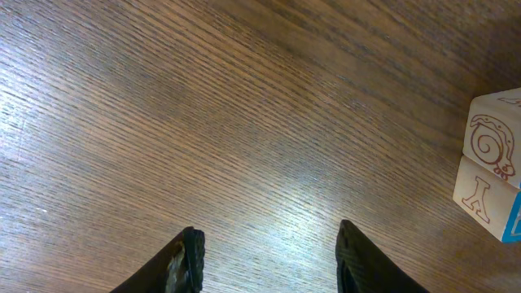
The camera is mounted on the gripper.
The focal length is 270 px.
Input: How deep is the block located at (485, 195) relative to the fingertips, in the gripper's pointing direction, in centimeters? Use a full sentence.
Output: In the pointing direction, the distance still to close between the jaws and the block located at (485, 195) is 2.7 cm.
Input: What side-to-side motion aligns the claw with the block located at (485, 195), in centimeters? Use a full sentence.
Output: Laterally, the block located at (485, 195) lies away from the gripper tips by 10.4 cm right.
